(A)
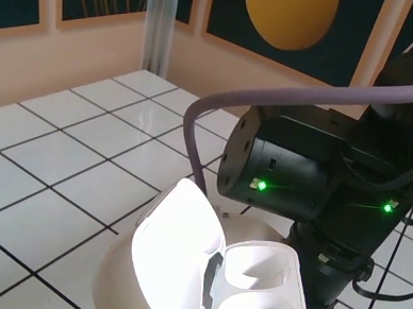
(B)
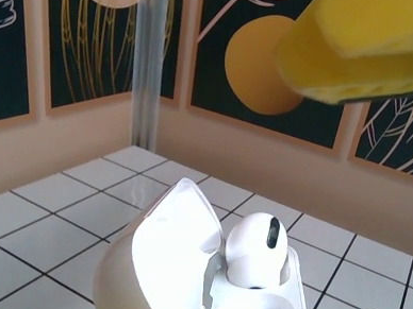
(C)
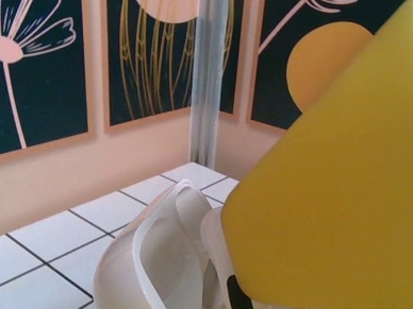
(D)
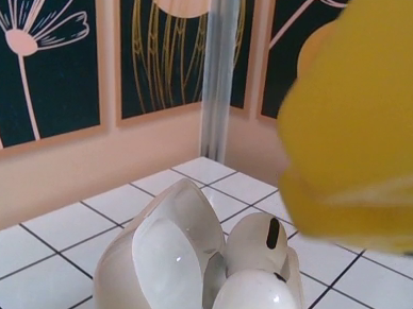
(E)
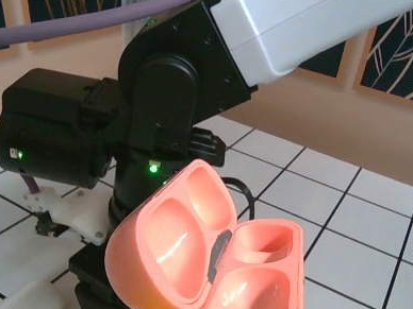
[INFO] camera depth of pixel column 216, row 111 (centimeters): 24.2
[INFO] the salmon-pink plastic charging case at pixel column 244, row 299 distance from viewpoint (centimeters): 8.8
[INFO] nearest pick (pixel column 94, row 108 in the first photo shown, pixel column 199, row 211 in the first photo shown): pixel column 199, row 211 in the first photo shown
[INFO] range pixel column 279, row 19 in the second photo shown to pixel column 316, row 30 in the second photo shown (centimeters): 65.8
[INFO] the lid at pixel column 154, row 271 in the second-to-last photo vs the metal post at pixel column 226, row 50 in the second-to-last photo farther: metal post
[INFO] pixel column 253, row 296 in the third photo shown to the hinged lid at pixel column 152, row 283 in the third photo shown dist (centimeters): 1.7
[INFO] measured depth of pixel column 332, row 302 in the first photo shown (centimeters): 29.8
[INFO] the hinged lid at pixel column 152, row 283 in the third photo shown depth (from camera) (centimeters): 6.6
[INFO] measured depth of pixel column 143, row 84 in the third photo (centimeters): 75.6
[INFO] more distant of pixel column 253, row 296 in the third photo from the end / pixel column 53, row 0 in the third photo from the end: pixel column 53, row 0 in the third photo from the end
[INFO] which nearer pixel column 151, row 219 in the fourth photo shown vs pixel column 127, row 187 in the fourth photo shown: pixel column 151, row 219 in the fourth photo shown
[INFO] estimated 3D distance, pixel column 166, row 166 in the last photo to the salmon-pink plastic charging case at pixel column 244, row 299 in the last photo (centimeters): 18.1
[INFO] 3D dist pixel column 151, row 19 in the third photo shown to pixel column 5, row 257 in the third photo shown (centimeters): 43.4
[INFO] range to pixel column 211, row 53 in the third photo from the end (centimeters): 84.0
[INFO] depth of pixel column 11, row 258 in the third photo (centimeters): 55.5
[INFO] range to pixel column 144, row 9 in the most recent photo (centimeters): 20.2
